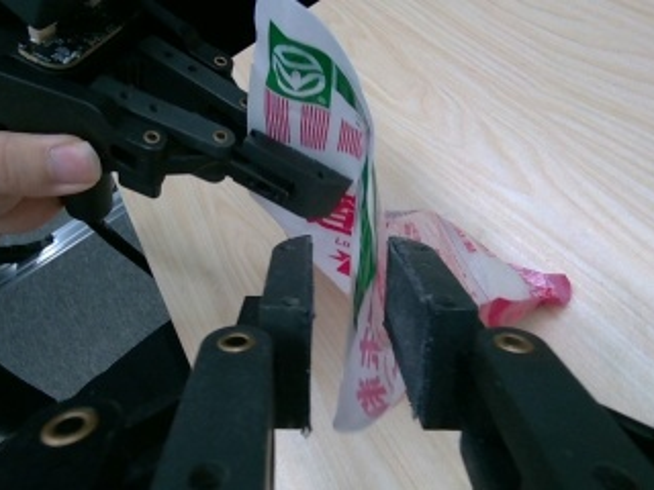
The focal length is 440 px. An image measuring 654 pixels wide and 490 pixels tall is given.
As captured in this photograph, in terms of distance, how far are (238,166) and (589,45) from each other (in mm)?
297

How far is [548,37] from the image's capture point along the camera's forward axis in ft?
1.10

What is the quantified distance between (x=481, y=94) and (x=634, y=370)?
0.669 feet

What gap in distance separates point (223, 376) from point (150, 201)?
0.33 metres

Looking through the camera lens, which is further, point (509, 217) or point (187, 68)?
point (509, 217)

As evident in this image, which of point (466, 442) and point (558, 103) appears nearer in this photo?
point (466, 442)

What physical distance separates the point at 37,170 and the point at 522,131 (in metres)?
0.28

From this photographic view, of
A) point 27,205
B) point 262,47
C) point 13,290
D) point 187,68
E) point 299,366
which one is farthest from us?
point 13,290

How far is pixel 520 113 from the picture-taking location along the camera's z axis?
0.31 metres

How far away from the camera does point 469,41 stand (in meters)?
0.35

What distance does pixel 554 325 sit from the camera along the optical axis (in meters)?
0.24

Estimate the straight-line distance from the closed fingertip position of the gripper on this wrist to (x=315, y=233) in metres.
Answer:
0.07

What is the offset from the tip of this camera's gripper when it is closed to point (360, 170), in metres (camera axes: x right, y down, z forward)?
(0.006, -0.034, 0.037)

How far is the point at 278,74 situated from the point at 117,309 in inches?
44.24

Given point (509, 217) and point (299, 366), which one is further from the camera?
point (509, 217)

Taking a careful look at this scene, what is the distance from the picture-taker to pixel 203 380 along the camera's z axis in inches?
2.44

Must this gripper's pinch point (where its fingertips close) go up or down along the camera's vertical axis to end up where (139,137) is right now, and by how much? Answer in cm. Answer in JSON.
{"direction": "up", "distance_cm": 4.3}

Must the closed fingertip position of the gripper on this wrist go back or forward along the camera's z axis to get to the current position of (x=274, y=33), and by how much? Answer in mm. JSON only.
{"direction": "forward", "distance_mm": 21}

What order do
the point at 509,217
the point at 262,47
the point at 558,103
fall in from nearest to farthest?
the point at 262,47, the point at 509,217, the point at 558,103

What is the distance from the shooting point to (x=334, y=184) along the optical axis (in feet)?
0.51

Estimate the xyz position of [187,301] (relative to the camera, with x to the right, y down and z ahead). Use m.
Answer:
(-0.098, 0.039, 0.307)

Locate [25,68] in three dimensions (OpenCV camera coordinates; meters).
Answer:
(-0.092, -0.054, 0.131)

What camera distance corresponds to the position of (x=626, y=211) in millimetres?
256

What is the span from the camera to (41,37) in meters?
0.14

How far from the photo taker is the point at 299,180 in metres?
0.15

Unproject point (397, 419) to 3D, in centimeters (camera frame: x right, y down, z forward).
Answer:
(3.7, 9.2, 23.4)

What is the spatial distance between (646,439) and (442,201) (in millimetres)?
235
